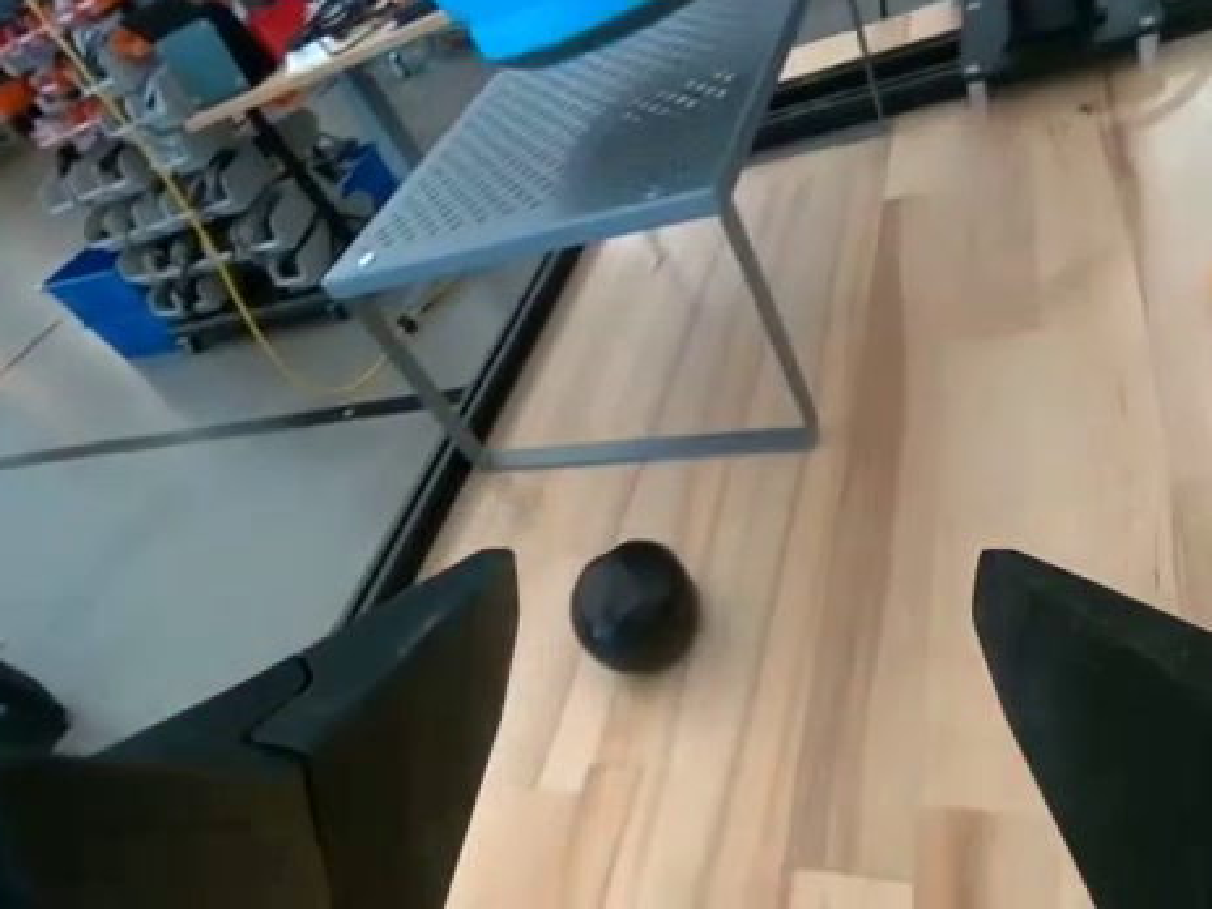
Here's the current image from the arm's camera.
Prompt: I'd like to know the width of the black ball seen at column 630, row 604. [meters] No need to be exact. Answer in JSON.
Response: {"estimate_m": 0.06}

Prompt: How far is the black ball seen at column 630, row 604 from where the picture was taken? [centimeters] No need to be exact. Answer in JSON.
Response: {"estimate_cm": 36}

